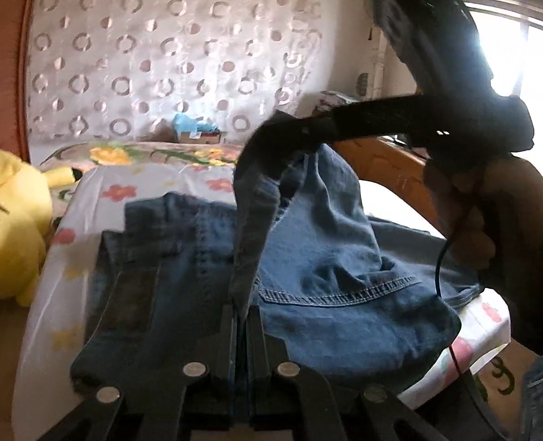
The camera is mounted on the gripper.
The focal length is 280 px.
Query: Does the spot at x=180, y=123 or the spot at x=218, y=245 sit farther from the camera? Reply in plain English.
Result: That would be the spot at x=180, y=123.
Query: What's the straight distance from the spot at x=269, y=396 over to the spot at x=223, y=3? Round it. Reply in plain English.
Result: My estimate is 7 feet.
Query: Looking from the camera, how much further away is the spot at x=189, y=54 than the spot at x=269, y=396? Round it. Reply in plain English.
Result: 5 feet.
Query: Please report the distance between the lens and the spot at x=97, y=139. Round it. Reply in plain English.
Result: It's about 6 feet away.
Query: need distance the spot at x=97, y=139 to the spot at x=180, y=123
Round it. Reply in plain English.
Result: Just about 2 feet.
